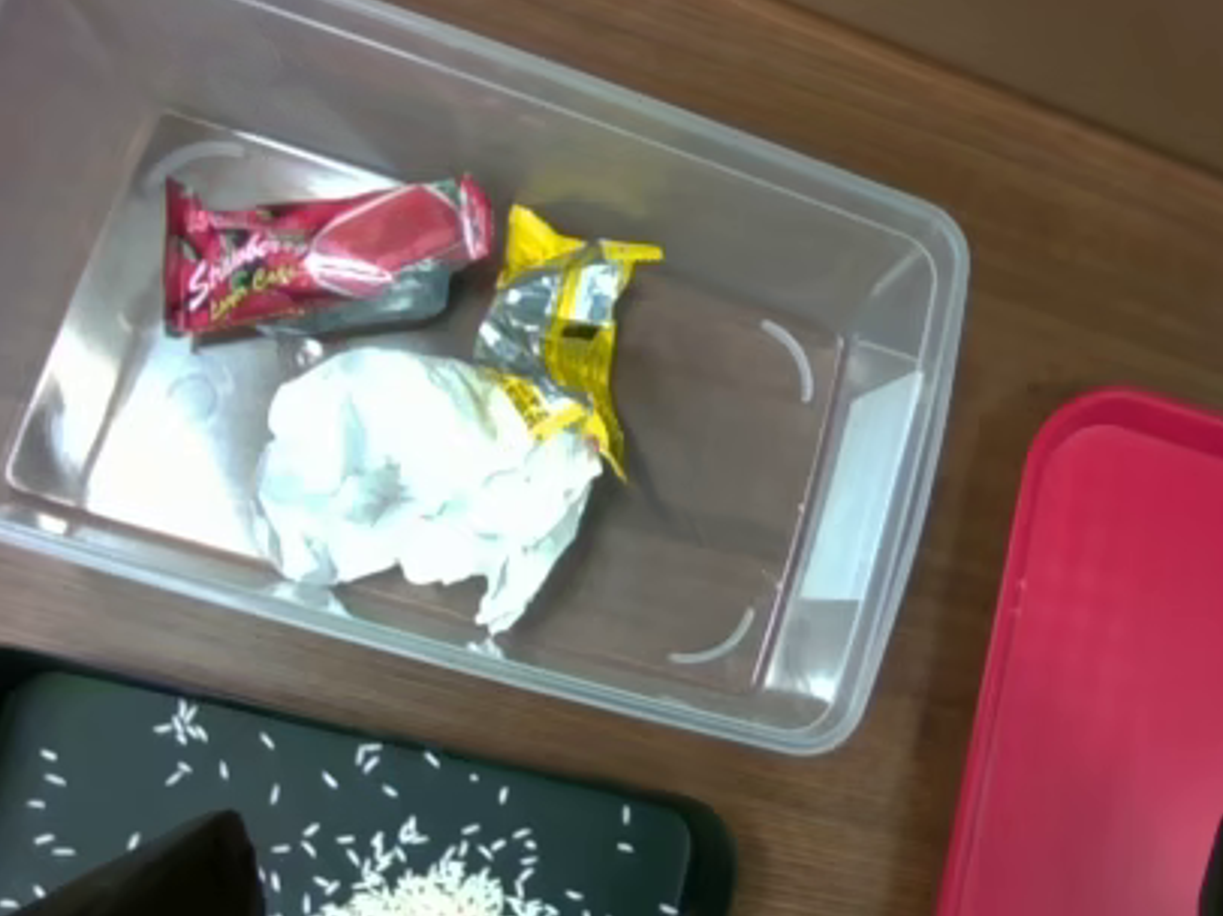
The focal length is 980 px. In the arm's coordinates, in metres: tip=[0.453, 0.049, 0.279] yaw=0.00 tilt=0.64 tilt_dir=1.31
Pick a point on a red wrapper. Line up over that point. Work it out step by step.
Red wrapper: pixel (272, 260)
Going straight down, the gripper lands at: (598, 715)
Offset right in the image ≈ -0.121 m
Offset up in the image ≈ 0.161 m
Image right, in the arm's axes = (cos(yaw), sin(yaw)) = (cos(0.00), sin(0.00)) = (1.000, 0.000)
Image up, in the arm's axes = (-sin(yaw), cos(yaw)) = (0.000, 1.000)
Move = offset right × image right + offset up × image up = -0.121 × (1.000, 0.000) + 0.161 × (0.000, 1.000) = (-0.121, 0.161) m
Goal = tip + move = (0.453, 0.049) + (-0.121, 0.161) = (0.332, 0.210) m
Length of the move = √((-0.121)² + 0.161²) = 0.201 m
Lined up already (within 0.02 m)? 0.201 ≥ 0.02, so no
